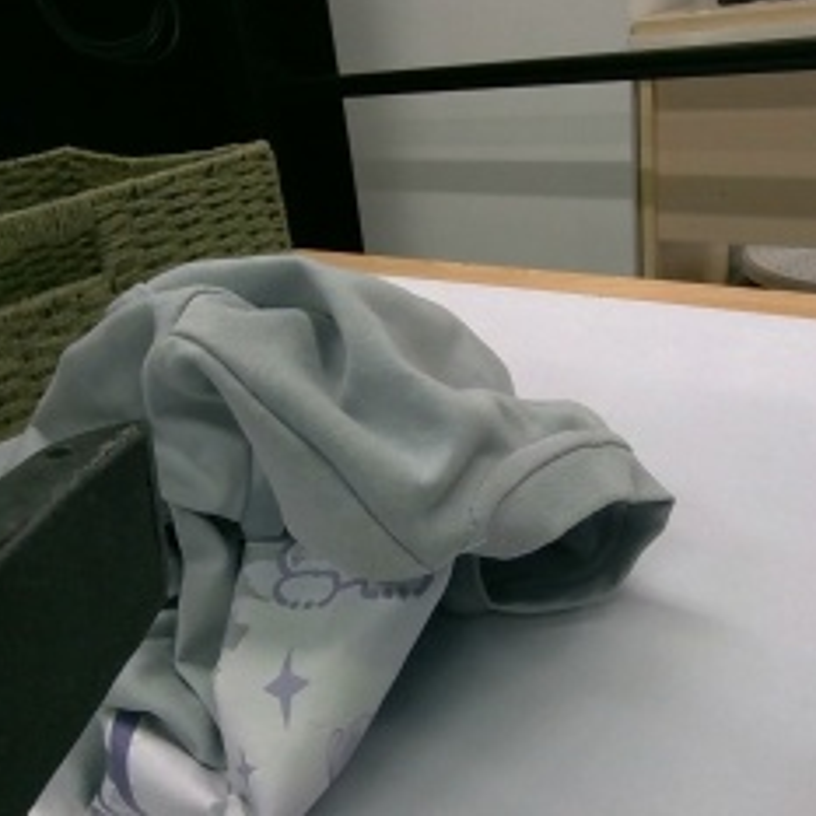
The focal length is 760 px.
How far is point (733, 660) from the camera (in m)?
0.231
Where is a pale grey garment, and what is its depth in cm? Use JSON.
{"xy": [376, 488], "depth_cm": 20.5}
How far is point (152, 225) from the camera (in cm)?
46.8
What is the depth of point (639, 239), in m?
1.588
